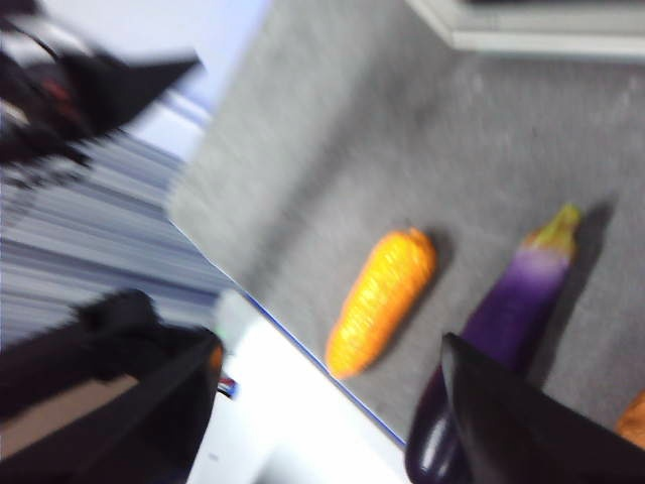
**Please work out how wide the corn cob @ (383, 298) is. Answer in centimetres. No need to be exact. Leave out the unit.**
5

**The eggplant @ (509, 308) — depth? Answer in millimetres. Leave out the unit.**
276

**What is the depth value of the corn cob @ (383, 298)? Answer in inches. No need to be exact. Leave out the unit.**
14

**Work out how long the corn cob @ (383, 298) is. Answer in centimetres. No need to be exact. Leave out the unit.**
14

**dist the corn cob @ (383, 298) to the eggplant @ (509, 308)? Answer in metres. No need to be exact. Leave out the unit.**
0.10

